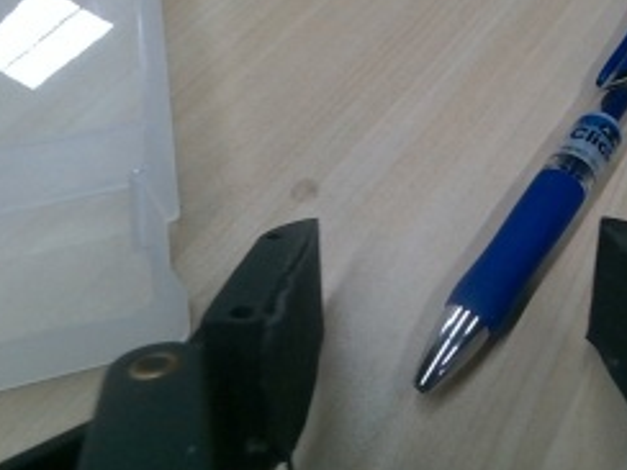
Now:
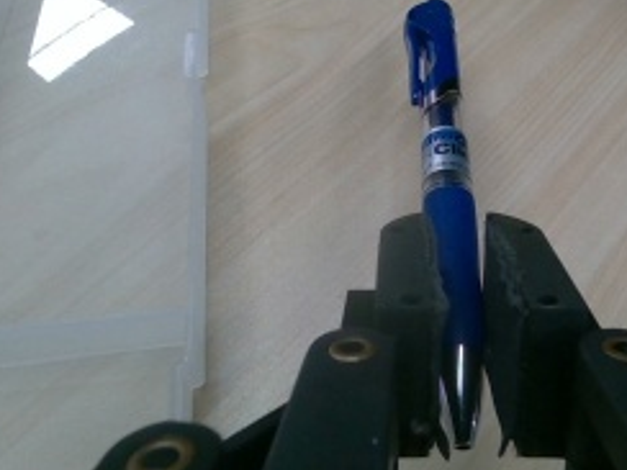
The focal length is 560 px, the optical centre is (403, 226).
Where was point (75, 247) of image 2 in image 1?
[27, 104]
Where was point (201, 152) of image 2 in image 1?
[155, 3]
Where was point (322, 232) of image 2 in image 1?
[296, 62]
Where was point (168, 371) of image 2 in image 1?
[140, 207]
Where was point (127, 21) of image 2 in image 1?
out of view
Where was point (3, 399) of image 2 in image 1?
out of view
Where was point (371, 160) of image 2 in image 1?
out of view
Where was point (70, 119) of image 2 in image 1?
out of view
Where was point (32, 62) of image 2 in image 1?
out of view
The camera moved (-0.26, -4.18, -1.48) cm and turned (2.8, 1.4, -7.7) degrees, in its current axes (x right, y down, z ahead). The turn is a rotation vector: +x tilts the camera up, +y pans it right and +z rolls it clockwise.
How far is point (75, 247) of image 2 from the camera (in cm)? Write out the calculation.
Match in image 1: (27, 104)
Lens distortion: small
With the camera's turn undone = (27, 104) rotated by (-2.8, -1.4, 7.7) degrees = (30, 80)
Disparity in y = 80 - 247 = -167 px
Pixels from centre = 80 - 226 = -146 px
Depth = (focal length × move down - pixels from centre × move ahead) / disparity = (560 × (-4.18) - (-146) × (-1.48)) / (-167) = (-2340.8 - 216.08) / (-167) = -2556.88 / (-167) = 15.3 cm
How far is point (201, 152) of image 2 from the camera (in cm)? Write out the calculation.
Match in image 1: (155, 3)
Lens distortion: small
With the camera's turn undone = (155, 3) rotated by (-2.8, -1.4, 7.7) degrees = (174, 0)
Disparity in y = 0 - 152 = -152 px
Pixels from centre = 0 - 226 = -226 px
Depth = (focal length × move down - pixels from centre × move ahead) / disparity = (560 × (-4.18) - (-226) × (-1.48)) / (-152) = (-2340.8 - 334.48) / (-152) = -2675.28 / (-152) = 17.6 cm
